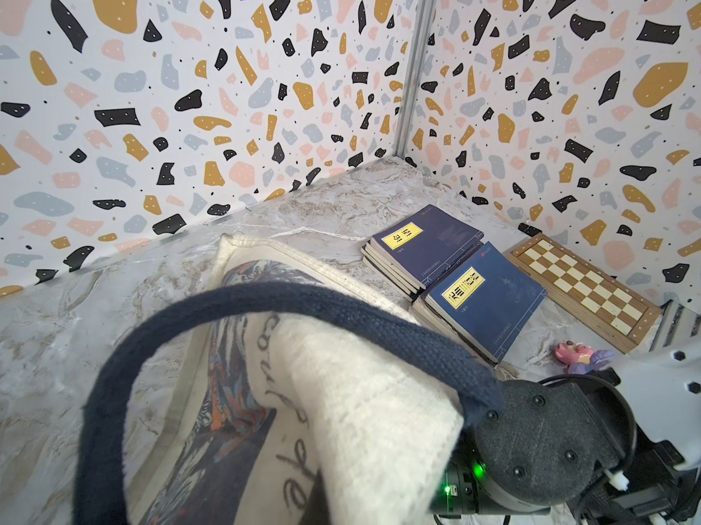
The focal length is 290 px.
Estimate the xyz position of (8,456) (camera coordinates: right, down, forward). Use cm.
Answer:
(-37.8, 20.1, 32.6)

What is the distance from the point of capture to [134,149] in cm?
50.1

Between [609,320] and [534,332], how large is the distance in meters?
0.13

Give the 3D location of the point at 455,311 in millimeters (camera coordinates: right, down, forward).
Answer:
(159, 70, 441)

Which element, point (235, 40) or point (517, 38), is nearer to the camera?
point (235, 40)

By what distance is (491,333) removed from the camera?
426mm

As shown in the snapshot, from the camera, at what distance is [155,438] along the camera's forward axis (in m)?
0.35

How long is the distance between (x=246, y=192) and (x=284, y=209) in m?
0.10

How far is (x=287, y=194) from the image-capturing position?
0.74 m

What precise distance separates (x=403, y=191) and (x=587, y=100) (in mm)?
398

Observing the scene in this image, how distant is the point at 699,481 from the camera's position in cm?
15.6

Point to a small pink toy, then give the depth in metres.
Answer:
[578,354], 0.437 metres

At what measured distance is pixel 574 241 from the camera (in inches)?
27.09

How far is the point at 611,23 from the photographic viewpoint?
1.728ft

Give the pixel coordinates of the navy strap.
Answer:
(304,300)

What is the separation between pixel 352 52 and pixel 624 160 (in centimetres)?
59.2

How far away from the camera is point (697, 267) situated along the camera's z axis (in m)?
0.55

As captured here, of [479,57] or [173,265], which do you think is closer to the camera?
[173,265]
